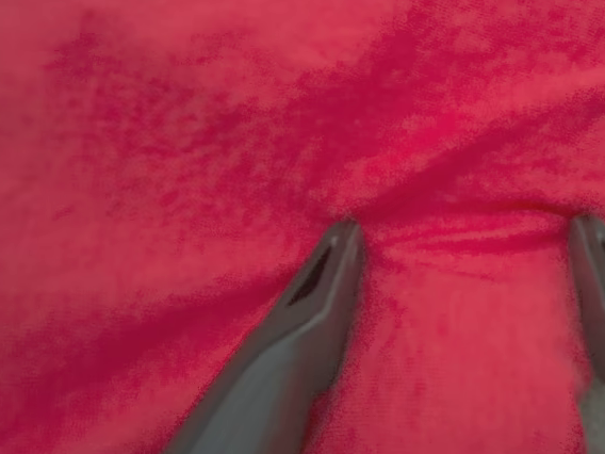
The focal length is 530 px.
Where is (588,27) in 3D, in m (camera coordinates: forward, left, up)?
(0.088, -0.053, 0.038)

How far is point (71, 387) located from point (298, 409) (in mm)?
36

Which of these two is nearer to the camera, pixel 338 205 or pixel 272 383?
pixel 272 383

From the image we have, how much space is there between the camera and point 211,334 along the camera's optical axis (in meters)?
0.096

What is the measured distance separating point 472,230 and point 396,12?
4.4cm

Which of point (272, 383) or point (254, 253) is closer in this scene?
point (272, 383)

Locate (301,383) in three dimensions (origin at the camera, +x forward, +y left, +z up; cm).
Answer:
(8.1, 0.0, -2.3)

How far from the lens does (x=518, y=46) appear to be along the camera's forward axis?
0.301ft

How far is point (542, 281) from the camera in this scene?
90mm

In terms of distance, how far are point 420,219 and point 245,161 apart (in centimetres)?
3.4

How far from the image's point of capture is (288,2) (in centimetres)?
10.2

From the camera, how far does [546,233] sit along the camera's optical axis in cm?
9.3

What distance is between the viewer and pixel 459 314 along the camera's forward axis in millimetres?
90

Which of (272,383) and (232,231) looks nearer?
(272,383)

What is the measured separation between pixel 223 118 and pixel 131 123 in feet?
0.050

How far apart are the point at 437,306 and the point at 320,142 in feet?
0.121

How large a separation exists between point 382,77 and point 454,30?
0.054 ft

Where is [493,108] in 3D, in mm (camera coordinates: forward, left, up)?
(92, -35, 22)

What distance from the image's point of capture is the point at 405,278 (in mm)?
98

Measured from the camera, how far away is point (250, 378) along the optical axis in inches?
3.04

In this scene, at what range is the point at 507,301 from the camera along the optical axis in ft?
0.291
